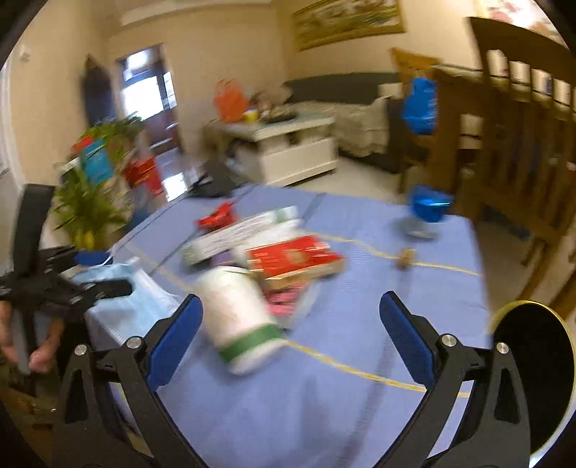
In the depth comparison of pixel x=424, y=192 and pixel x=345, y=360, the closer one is pixel x=345, y=360.
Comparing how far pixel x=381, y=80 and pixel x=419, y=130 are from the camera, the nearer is pixel x=419, y=130.
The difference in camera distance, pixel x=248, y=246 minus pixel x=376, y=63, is -151cm.
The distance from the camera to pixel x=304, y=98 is 265cm.
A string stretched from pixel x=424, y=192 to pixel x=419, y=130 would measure 92cm.
